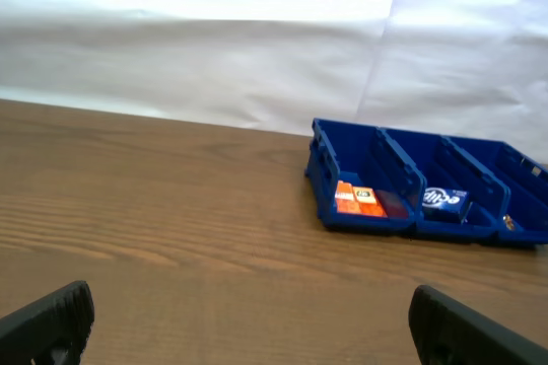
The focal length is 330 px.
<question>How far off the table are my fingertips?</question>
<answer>16.6 cm</answer>
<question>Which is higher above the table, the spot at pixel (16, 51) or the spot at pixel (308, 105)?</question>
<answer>The spot at pixel (16, 51)</answer>
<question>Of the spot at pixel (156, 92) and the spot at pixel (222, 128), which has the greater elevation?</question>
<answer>The spot at pixel (156, 92)</answer>
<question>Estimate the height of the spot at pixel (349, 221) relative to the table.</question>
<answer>2.3 cm</answer>
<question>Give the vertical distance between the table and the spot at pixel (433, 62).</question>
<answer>16.2 cm</answer>
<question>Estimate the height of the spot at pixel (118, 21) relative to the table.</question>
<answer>15.8 cm</answer>
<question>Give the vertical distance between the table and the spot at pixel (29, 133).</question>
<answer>0.0 cm</answer>
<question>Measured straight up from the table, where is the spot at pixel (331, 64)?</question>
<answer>13.6 cm</answer>
